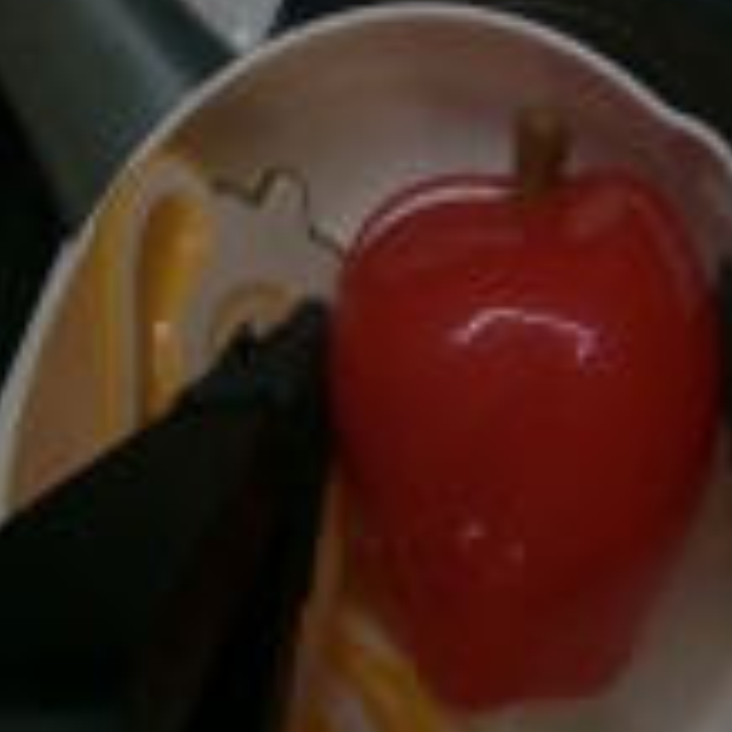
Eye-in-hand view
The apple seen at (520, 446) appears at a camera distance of 12.2cm.
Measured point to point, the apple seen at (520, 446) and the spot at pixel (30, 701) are 6.1cm apart.
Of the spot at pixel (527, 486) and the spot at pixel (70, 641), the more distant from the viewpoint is the spot at pixel (527, 486).
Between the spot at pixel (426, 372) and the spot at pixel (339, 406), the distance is 1.4cm.
